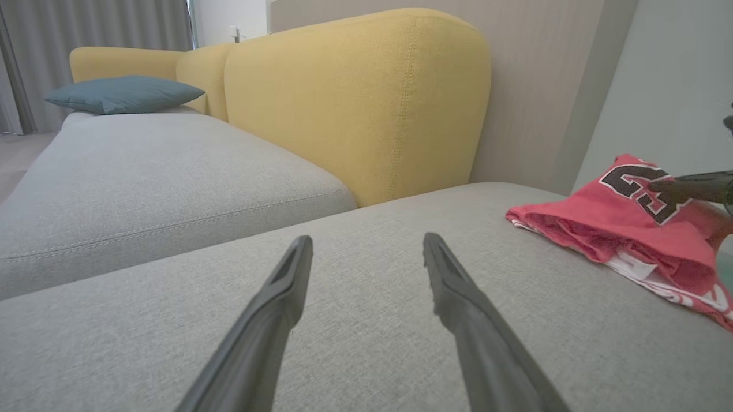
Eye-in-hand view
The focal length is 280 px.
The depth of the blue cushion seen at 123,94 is 114.7 cm.
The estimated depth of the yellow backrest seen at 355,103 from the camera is 59.5 cm.
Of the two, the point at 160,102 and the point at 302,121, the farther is the point at 160,102.
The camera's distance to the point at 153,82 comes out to 133.2 cm.
